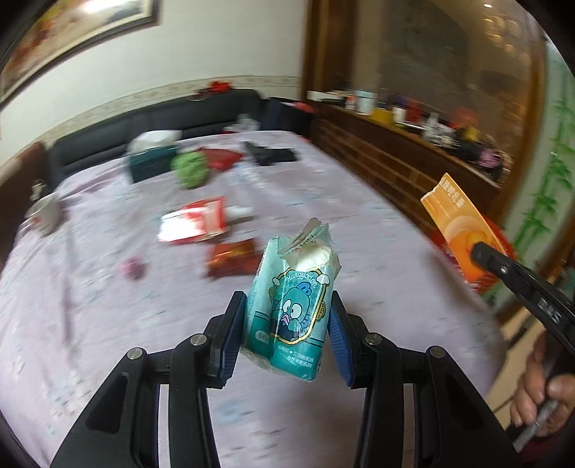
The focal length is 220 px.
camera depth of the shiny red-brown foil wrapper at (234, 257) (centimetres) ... 24
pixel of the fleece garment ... No fleece garment in view.
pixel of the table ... (377, 223)
